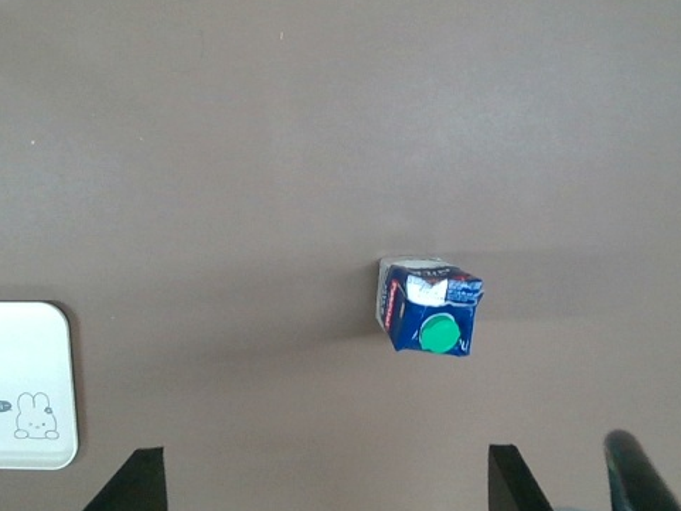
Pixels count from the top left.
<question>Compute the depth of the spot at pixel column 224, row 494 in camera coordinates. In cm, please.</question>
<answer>About 71.2 centimetres.</answer>
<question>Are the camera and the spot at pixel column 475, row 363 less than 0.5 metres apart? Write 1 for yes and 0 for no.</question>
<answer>0</answer>
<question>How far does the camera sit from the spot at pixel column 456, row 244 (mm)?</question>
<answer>About 639 millimetres.</answer>
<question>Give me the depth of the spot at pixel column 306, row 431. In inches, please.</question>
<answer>About 27.1 inches.</answer>
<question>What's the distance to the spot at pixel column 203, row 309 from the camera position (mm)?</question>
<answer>About 681 millimetres.</answer>
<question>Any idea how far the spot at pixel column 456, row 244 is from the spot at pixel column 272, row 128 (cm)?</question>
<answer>About 25.4 centimetres.</answer>
